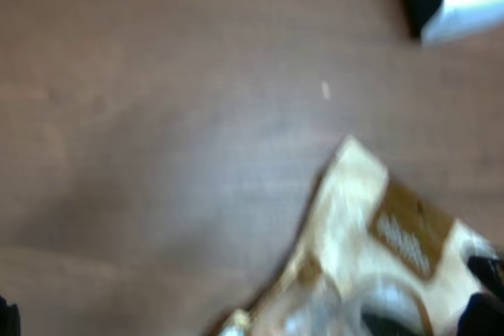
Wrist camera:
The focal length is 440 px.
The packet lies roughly 271 millimeters from the fingertips.
